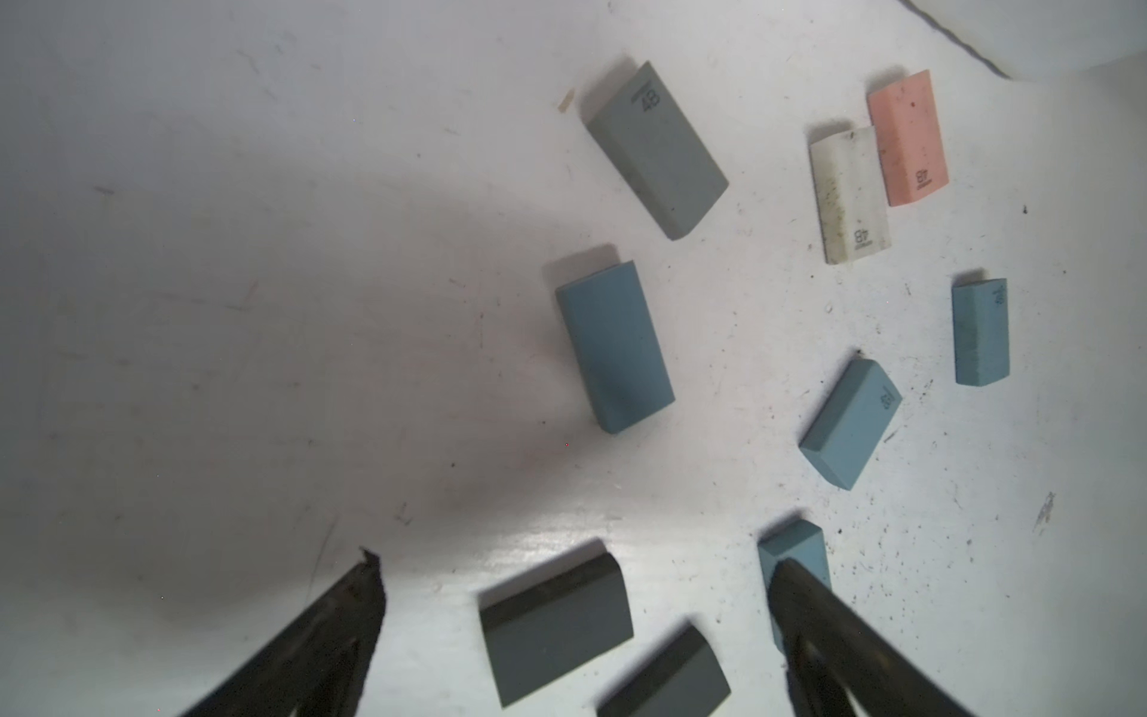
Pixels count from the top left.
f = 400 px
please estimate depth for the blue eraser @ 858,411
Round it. 16 cm
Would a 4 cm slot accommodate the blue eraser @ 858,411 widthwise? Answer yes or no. yes
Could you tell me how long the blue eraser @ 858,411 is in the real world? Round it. 5 cm
